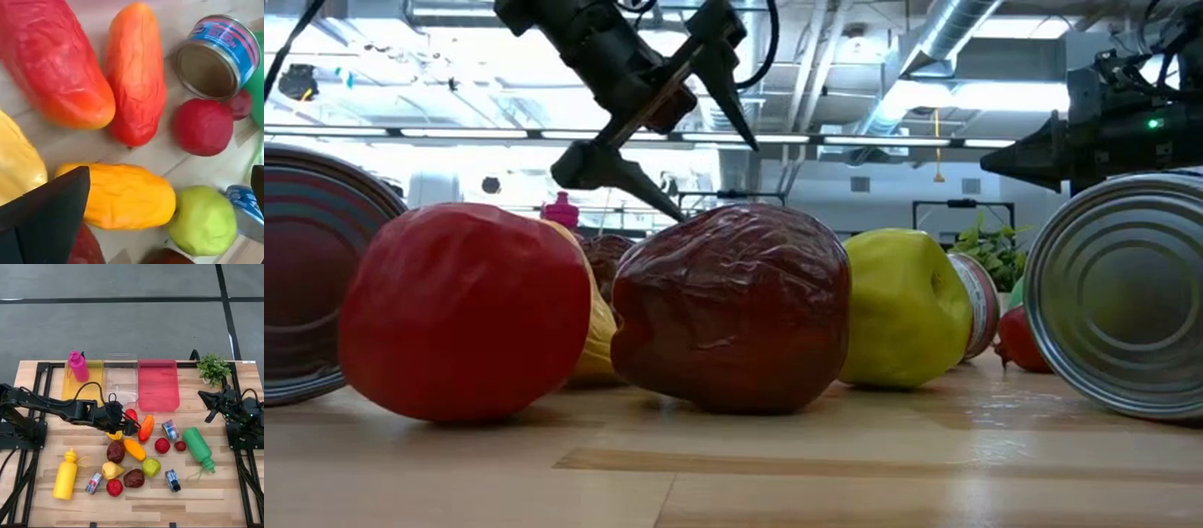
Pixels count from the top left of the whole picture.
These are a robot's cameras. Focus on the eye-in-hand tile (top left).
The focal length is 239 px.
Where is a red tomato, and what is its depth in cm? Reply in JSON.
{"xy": [202, 126], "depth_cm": 24.3}
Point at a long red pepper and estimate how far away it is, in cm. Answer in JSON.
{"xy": [42, 59], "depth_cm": 14.6}
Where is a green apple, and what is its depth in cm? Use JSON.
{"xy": [202, 219], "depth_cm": 23.3}
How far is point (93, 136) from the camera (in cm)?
22.3
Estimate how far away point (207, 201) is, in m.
0.244
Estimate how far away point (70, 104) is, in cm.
15.7
